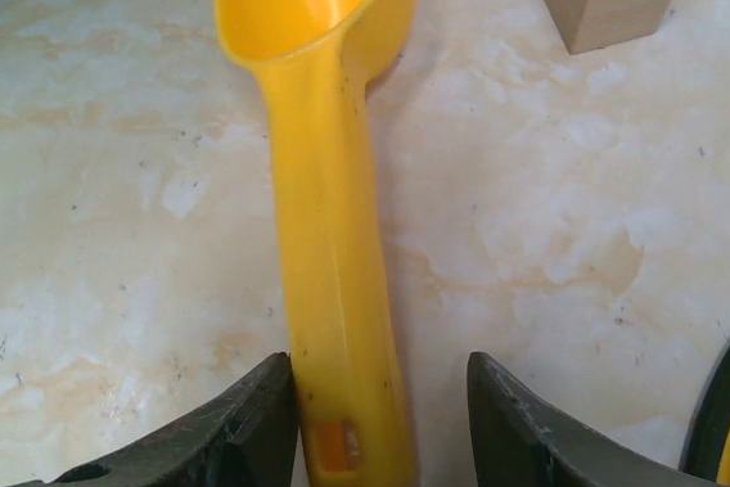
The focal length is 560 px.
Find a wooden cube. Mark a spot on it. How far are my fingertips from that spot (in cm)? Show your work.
Where the fingertips would meet: at (381, 367), depth ~ 14.9 cm
Wooden cube: at (605, 9), depth ~ 16.8 cm
Ahead = object depth - fingertip depth = 16.8 - 14.9 = 1.9 cm
Right of the fingertips ~ 6.8 cm
Down from the fingertips ~ -10.6 cm
Distance = sqrt(ahead**2 + right**2 + down**2) = sqrt(1.9**2 + 6.8**2 + (-10.6)**2) = 12.7 cm
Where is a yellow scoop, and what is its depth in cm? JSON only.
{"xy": [341, 36], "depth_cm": 14.0}
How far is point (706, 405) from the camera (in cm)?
14.4
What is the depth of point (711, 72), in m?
0.18
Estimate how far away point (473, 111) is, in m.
0.18
